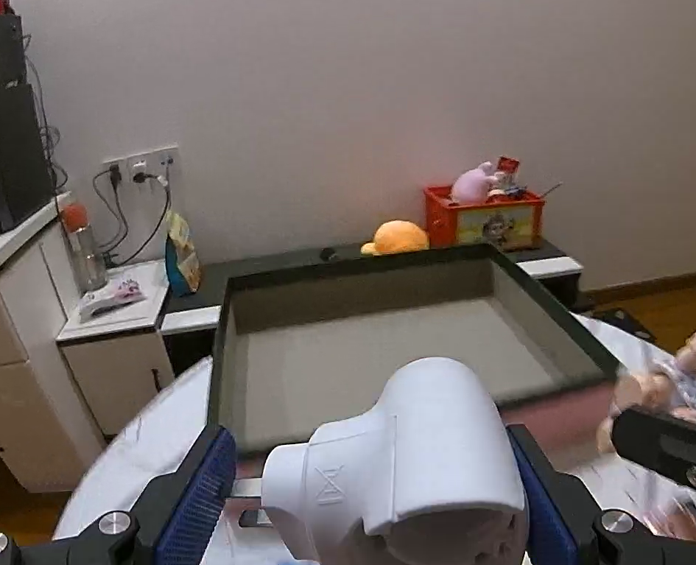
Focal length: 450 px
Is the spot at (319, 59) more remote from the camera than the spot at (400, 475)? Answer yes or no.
yes

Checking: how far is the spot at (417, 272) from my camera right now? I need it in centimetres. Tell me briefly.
Estimated at 46.0 cm.

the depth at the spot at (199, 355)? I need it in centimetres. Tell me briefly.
It's roughly 110.0 cm from the lens.

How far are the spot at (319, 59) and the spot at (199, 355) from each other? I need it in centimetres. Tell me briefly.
Roughly 87.3 cm in a straight line.

